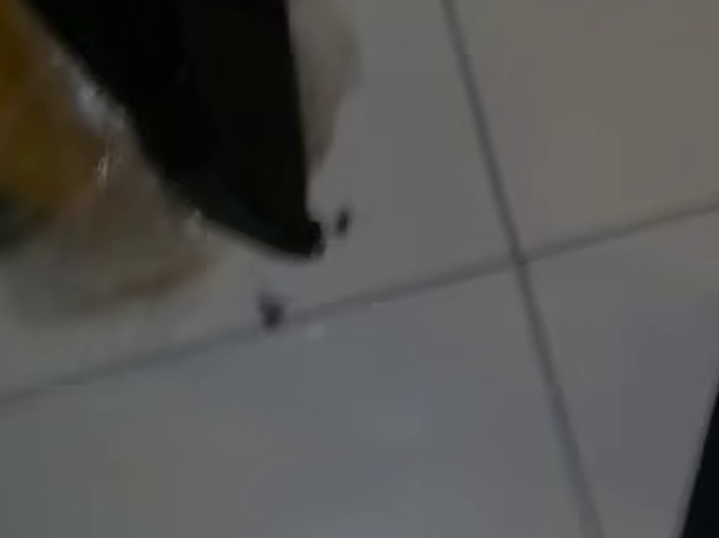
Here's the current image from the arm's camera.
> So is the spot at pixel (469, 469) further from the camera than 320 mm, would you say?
yes
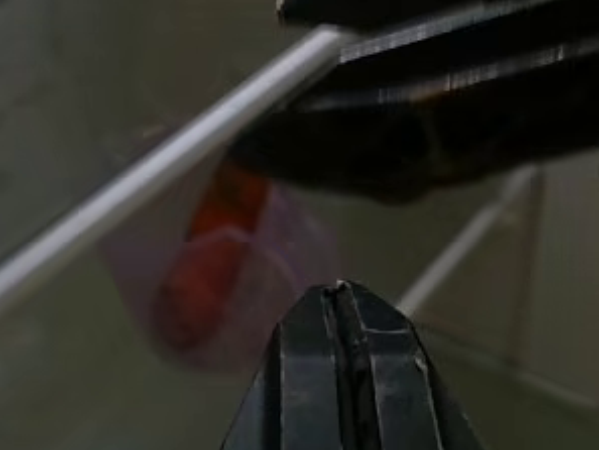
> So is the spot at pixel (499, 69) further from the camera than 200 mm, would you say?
no
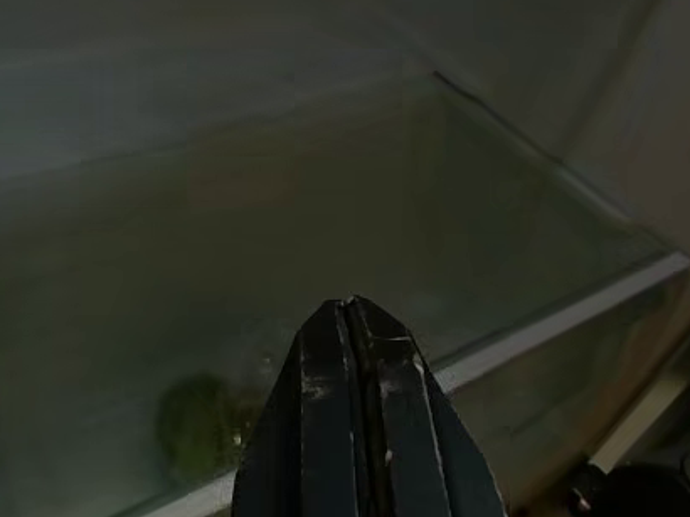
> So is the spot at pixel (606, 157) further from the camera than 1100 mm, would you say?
no
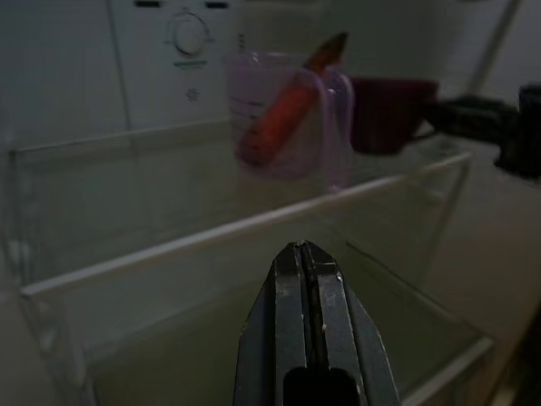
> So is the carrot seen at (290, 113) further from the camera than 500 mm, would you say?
no
